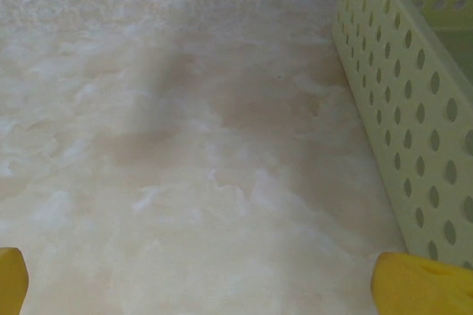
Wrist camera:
The sideways and vertical offset from the gripper's axis to the pale yellow perforated plastic basket seen at x=410, y=28 is 8.6 centimeters to the right and 5.1 centimeters up.
In camera coordinates, the pale yellow perforated plastic basket seen at x=410, y=28 has a depth of 14.1 centimeters.
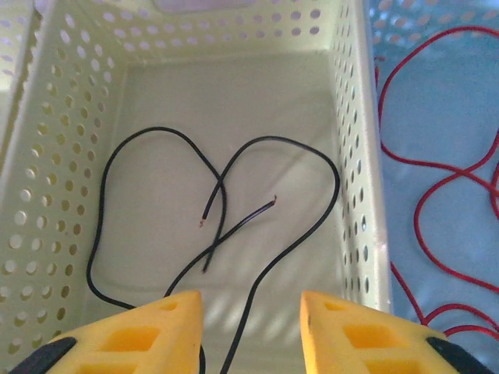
The sideways and vertical offset from the gripper's axis to the pale yellow perforated plastic basket seen at x=110, y=69 is 12.3 centimeters to the left and 5.2 centimeters up.
In camera coordinates, the pale yellow perforated plastic basket seen at x=110, y=69 has a depth of 26.8 centimeters.
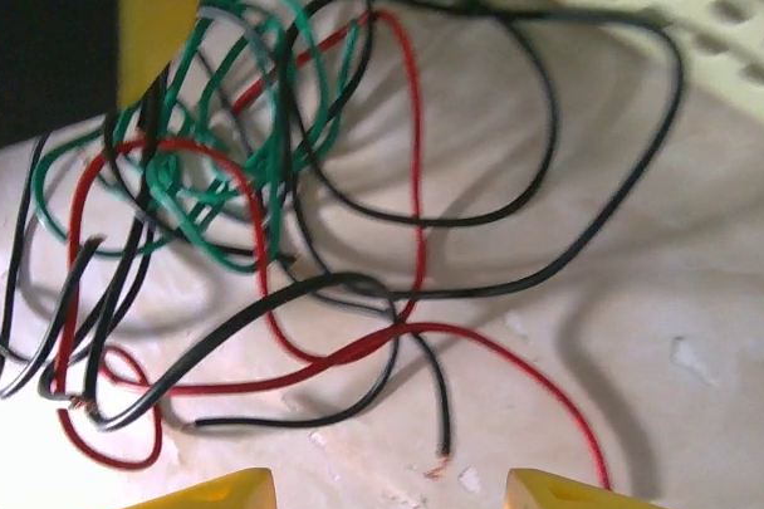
The sideways and vertical offset from the gripper's axis to the pale yellow perforated plastic basket seen at x=734, y=40 is 8.5 centimeters to the right and 7.9 centimeters up.
In camera coordinates, the pale yellow perforated plastic basket seen at x=734, y=40 has a depth of 12.0 centimeters.
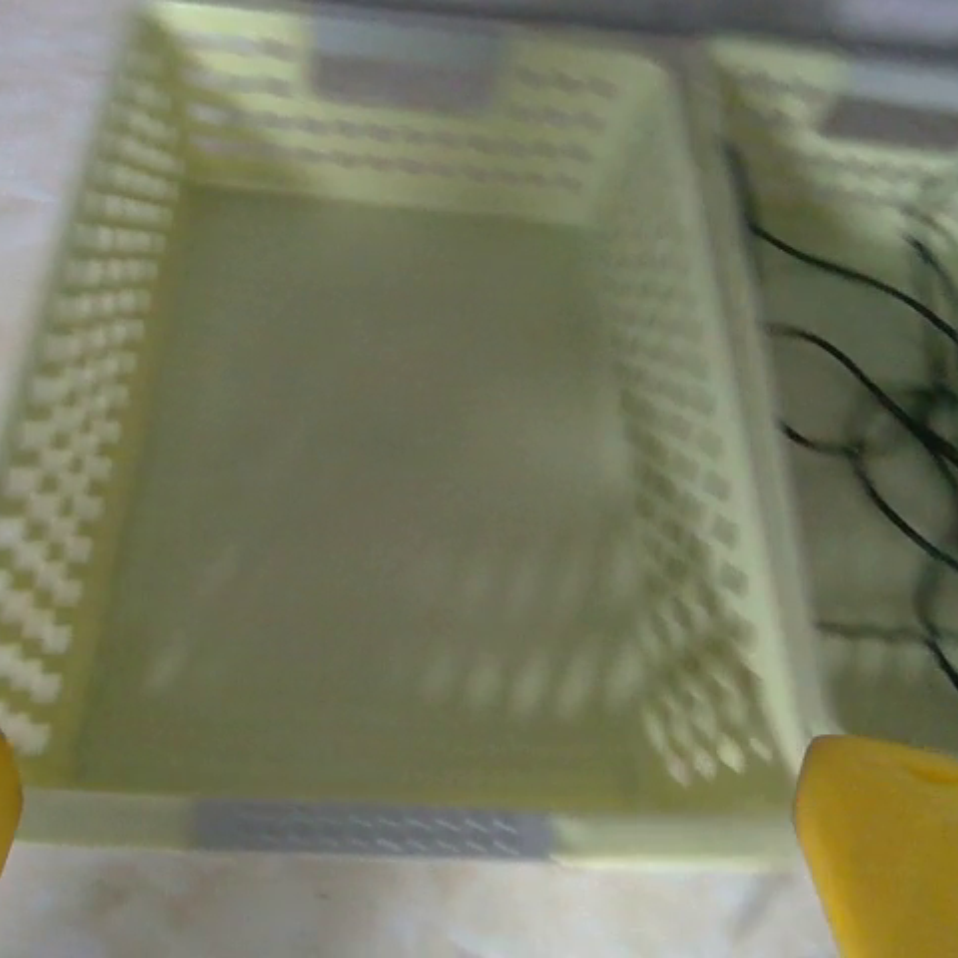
In camera coordinates, the pale yellow perforated plastic basket seen at x=366, y=549 has a depth of 28.4 centimeters.
